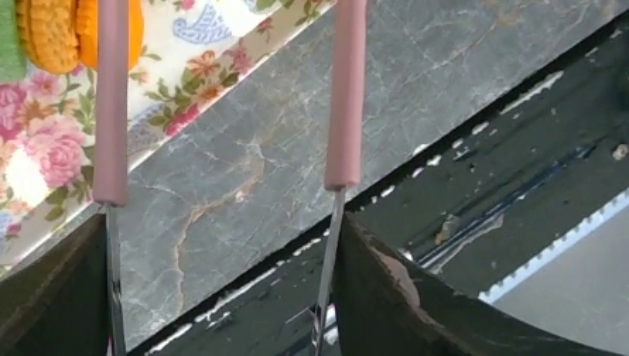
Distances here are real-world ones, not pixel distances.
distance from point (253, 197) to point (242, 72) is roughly 75 mm
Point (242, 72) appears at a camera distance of 278 mm.
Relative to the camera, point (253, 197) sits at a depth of 326 mm.
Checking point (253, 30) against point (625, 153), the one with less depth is point (253, 30).
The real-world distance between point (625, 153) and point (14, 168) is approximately 375 mm.
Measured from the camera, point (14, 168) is 262 mm away.
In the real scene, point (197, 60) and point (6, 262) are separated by 128 mm, point to point.
